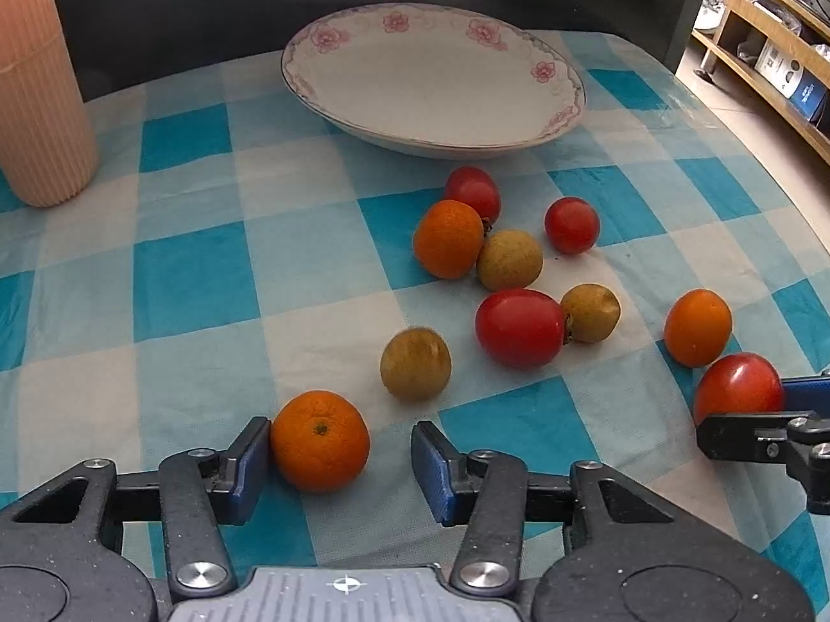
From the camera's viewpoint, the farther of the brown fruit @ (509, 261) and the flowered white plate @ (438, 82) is the flowered white plate.
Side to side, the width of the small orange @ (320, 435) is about 3.1 cm.
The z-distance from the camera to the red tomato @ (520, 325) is 16.9 cm.
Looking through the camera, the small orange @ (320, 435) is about 14.3 cm away.
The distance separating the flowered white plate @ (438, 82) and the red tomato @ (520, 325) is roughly 19.5 cm.
